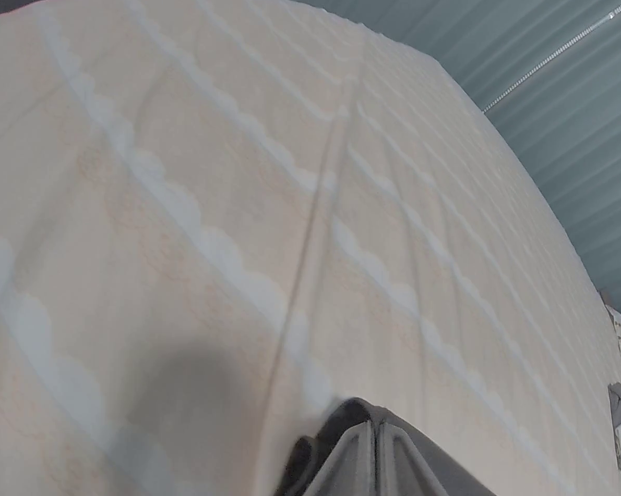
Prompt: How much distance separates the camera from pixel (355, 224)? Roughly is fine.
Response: 7 inches

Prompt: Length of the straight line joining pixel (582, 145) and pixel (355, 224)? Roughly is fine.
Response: 60 inches

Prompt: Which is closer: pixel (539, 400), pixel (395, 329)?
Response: pixel (395, 329)

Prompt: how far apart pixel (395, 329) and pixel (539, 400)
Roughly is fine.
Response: 8 inches

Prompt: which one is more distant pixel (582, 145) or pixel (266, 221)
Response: pixel (582, 145)

